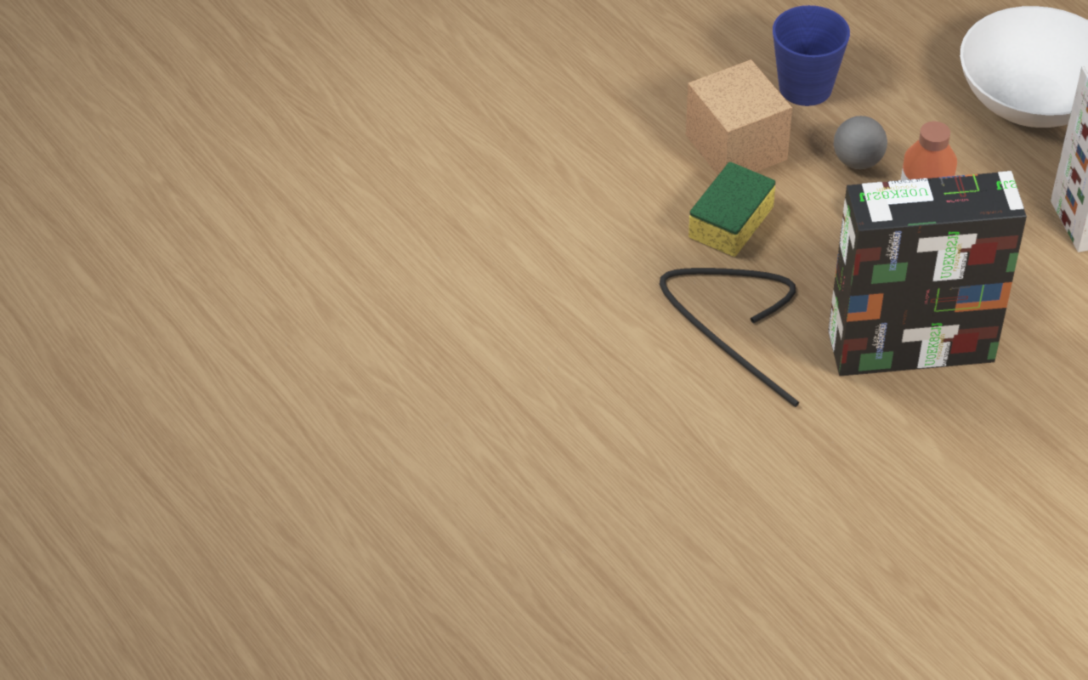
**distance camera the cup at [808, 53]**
That's 242 centimeters.

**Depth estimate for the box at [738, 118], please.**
The box at [738, 118] sits about 228 centimeters away.

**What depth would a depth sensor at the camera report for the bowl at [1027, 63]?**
243 centimeters.

